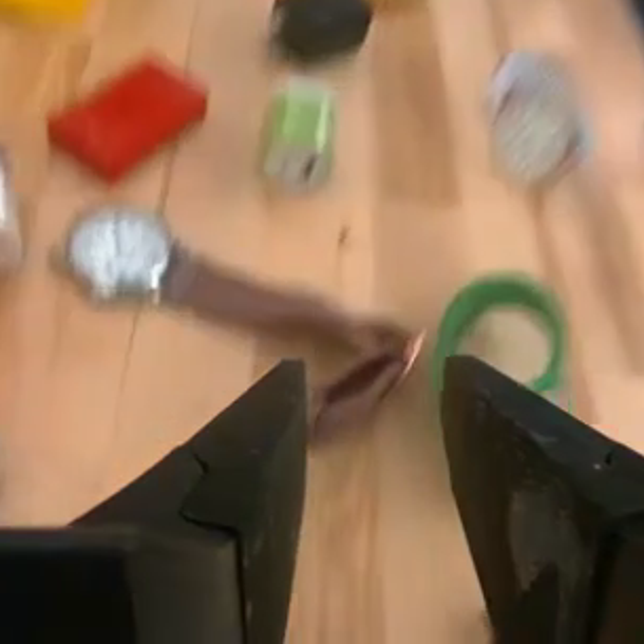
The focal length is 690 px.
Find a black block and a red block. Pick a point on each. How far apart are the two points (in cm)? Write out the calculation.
Black block: pixel (322, 17), depth ≈ 32.4 cm
Red block: pixel (131, 112), depth ≈ 28.2 cm
Difference across the image ≈ 9.6 cm
Depth difference = 32.4 - 28.2 = 4.2 cm
Total distance = √(difference across the image² + depth difference²) = √(9.6² + 4.2²) = 10.5 cm
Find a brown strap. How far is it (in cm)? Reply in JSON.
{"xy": [121, 254], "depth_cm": 25.3}
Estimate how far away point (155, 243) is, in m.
0.259
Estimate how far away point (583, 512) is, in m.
0.063
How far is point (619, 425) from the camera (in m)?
0.266
